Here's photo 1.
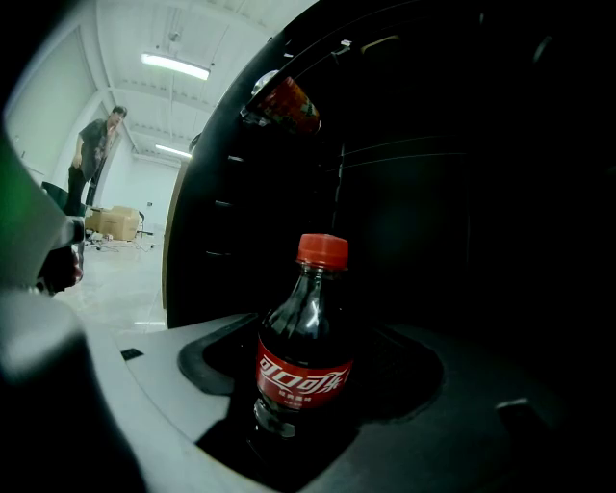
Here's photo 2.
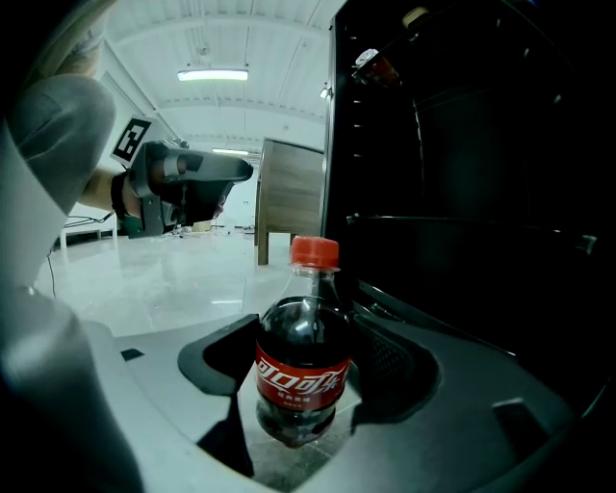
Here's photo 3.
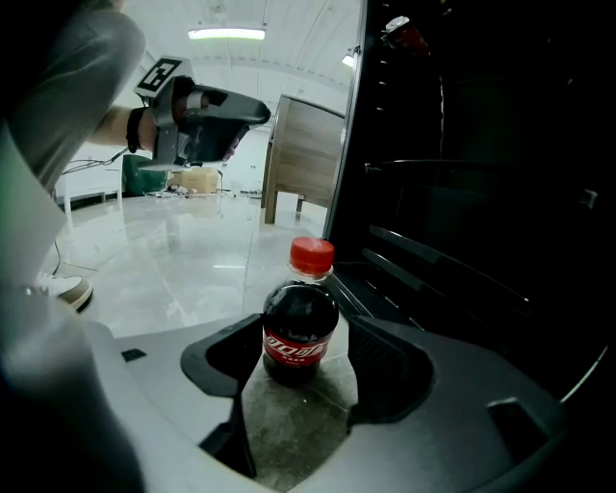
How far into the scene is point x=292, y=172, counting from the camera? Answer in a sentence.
It's 0.826 metres away.
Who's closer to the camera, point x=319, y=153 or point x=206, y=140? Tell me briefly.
Point x=206, y=140, I think.
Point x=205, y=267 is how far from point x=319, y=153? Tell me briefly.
Estimated: 0.874 metres.
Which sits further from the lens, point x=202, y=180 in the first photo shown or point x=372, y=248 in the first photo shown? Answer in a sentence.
I think point x=372, y=248 in the first photo shown.
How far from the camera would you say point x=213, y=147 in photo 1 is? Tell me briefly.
Looks like 0.158 metres.
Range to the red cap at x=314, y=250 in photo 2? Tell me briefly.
0.095 metres from the camera.
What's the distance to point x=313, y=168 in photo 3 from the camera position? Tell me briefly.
Maybe 0.856 metres.
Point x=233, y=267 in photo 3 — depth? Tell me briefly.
About 0.352 metres.
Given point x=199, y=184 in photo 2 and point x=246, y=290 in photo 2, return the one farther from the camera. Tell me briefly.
Point x=246, y=290 in photo 2, I'd say.
